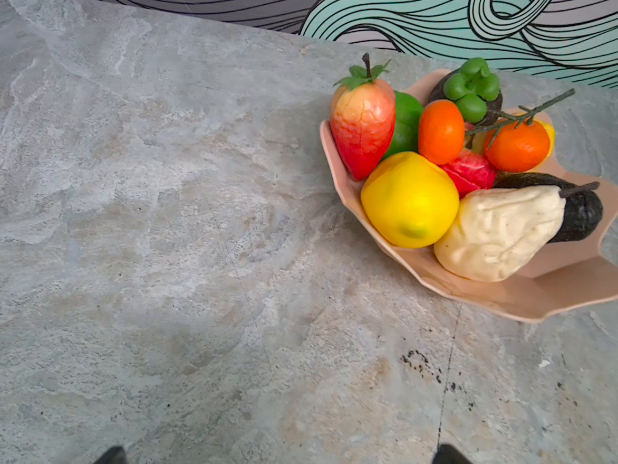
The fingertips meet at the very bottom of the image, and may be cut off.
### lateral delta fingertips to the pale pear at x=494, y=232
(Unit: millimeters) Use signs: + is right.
+153

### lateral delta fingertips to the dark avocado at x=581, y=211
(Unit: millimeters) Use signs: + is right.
+224

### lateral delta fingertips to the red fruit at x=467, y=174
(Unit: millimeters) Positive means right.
+155

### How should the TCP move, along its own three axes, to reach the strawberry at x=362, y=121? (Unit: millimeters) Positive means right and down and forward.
+62, -54, +206

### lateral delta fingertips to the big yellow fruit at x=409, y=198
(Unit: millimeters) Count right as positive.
+92

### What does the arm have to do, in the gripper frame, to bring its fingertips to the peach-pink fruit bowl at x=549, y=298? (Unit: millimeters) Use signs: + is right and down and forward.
+197, +52, +152

